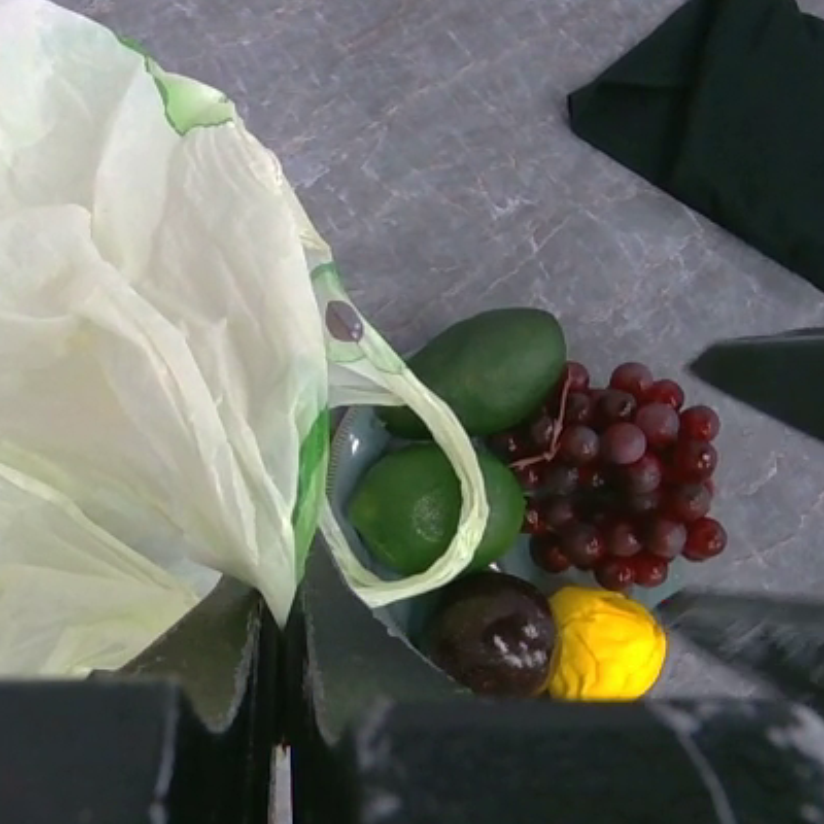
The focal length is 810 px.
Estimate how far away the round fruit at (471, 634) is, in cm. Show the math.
True size ≈ 6.0 cm
Edges: (425, 634), (557, 634)
Size in pixels = 557 − 425 = 132 px
Depth = focal length × true size ÷ size in pixels = 810 × 6.0 ÷ 132 = 36.8 cm
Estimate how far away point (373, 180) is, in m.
0.48
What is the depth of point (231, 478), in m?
0.11
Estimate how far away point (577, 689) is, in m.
0.39
